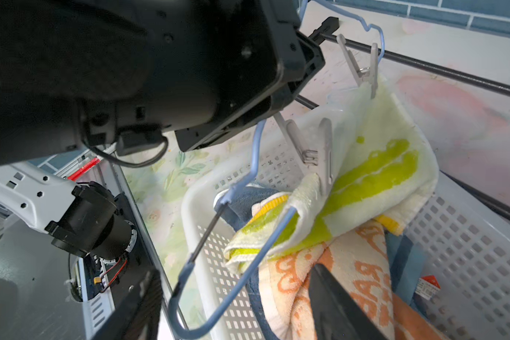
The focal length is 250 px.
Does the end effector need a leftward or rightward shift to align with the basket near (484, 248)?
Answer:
Right
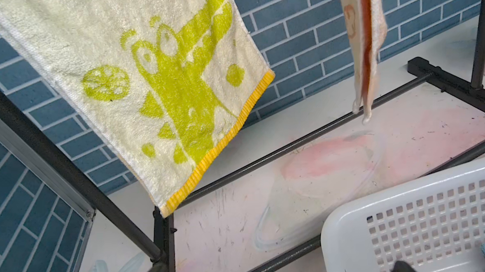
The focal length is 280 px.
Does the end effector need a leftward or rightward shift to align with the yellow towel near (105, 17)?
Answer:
Left
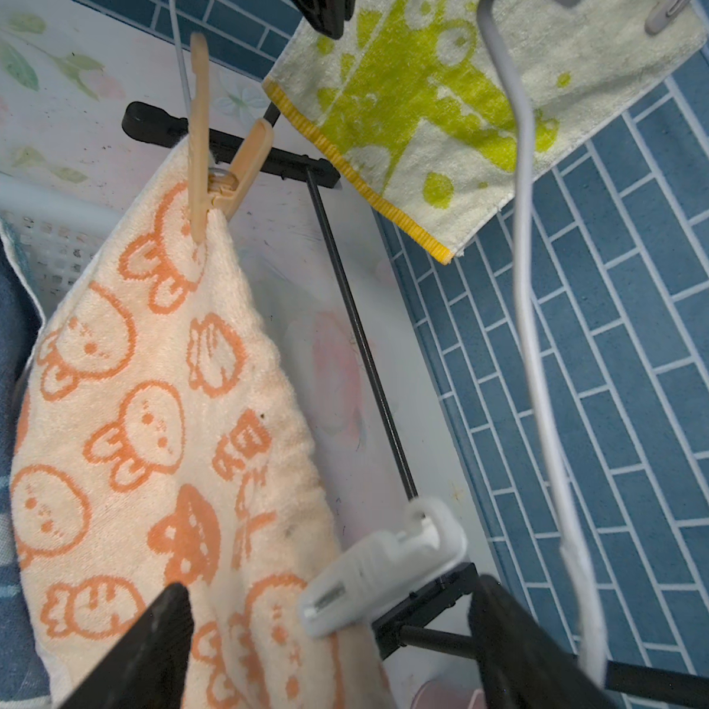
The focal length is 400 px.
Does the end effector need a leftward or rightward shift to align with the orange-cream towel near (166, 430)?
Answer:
Left
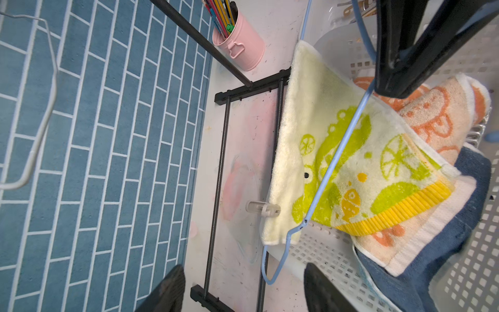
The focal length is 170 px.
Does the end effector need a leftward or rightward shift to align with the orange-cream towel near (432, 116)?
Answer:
Right
